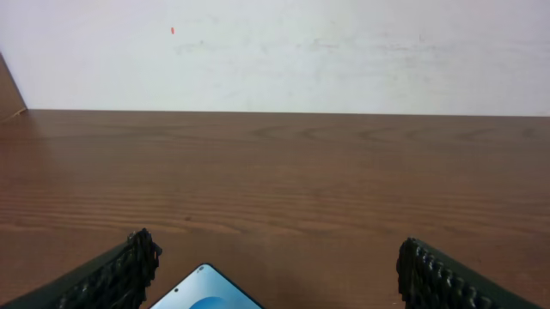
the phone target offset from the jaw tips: left 2.5 inches / down 5.8 inches / forward 3.9 inches
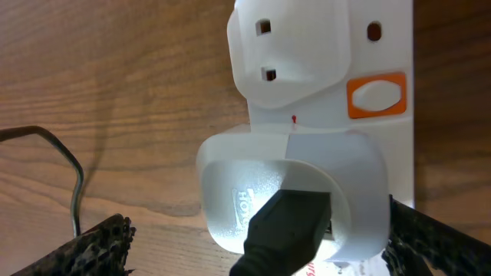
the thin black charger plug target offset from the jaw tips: right 0.4 inches / up 1.1 inches / back 1.1 inches
